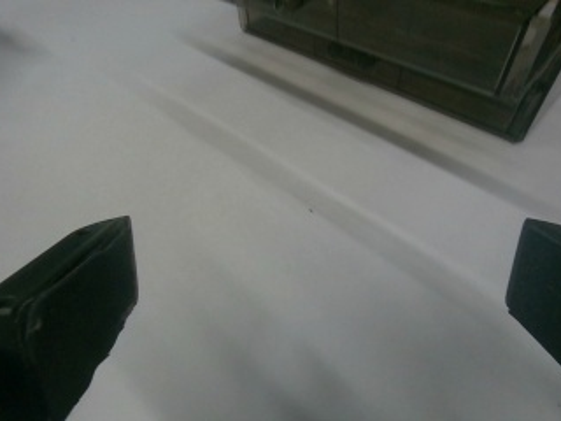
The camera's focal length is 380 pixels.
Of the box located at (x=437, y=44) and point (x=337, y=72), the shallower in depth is the box located at (x=437, y=44).
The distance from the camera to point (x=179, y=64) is 30.2 cm.
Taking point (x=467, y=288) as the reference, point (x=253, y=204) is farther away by 4.0 cm.
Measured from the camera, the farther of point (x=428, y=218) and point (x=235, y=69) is point (x=235, y=69).
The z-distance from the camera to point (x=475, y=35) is 12.9 cm.
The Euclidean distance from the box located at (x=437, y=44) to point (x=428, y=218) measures 8.3 cm.
